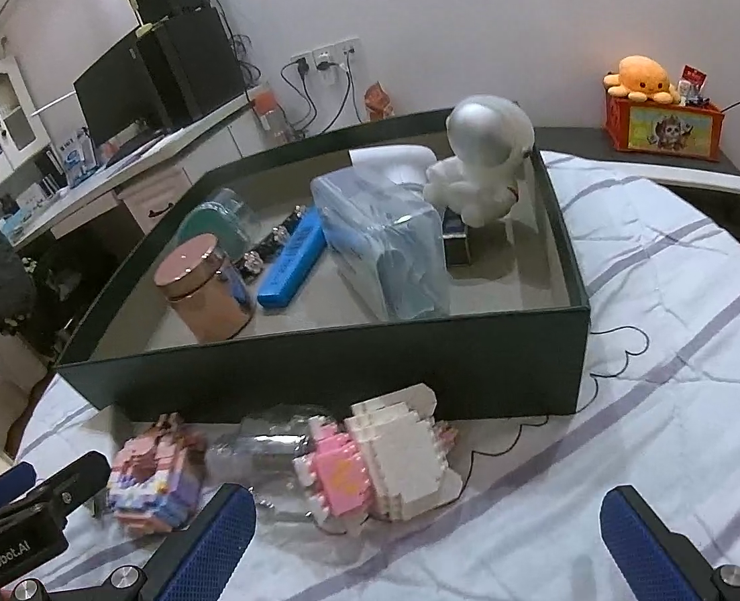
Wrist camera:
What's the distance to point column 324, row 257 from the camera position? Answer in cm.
27.2 centimetres
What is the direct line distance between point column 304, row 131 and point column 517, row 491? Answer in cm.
149.4 centimetres
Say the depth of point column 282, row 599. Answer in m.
0.118 metres
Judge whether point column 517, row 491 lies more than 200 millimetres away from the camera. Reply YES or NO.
NO
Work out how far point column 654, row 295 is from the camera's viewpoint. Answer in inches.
6.6 inches
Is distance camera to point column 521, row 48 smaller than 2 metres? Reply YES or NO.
YES
